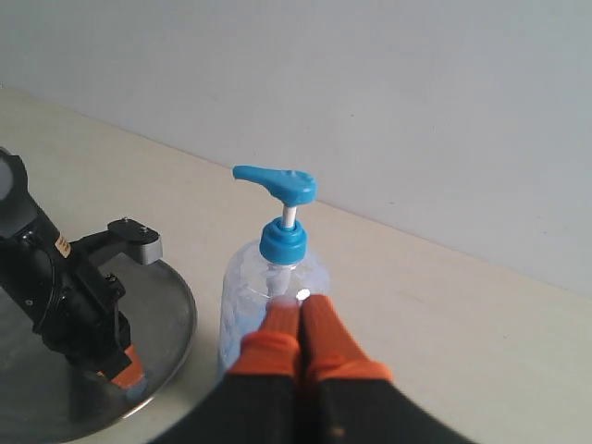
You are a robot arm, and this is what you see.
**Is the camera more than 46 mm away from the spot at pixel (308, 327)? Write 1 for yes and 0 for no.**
1

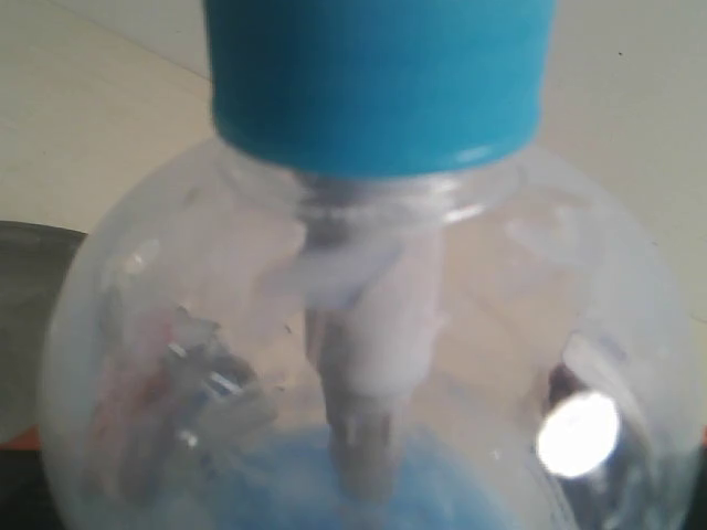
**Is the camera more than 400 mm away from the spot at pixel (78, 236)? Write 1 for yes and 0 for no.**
0

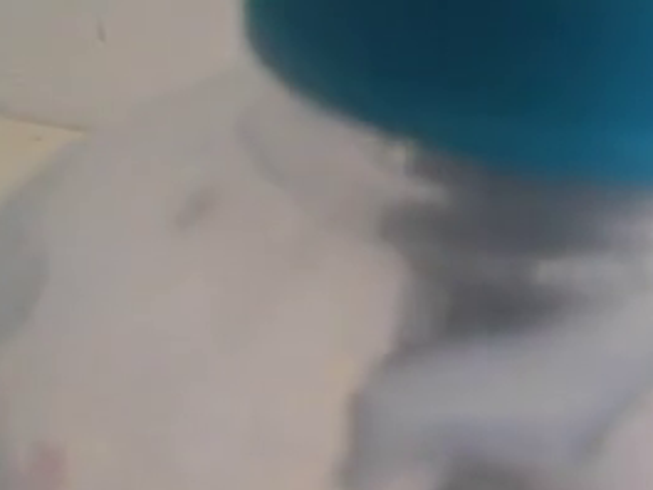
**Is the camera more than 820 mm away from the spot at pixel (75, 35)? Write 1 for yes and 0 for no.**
0

